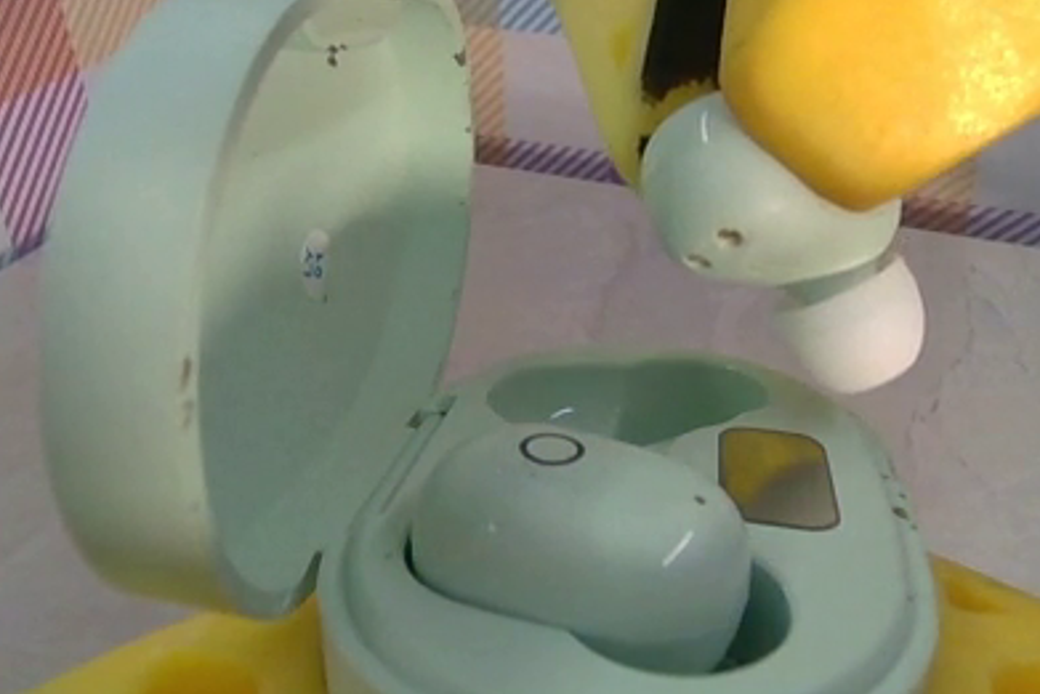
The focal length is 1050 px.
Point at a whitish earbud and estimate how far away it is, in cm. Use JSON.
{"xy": [591, 538], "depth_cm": 5.8}
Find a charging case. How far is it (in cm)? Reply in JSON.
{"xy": [259, 227], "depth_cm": 6.8}
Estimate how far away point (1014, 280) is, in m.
0.60
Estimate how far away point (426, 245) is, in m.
0.09
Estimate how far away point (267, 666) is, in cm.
6.6
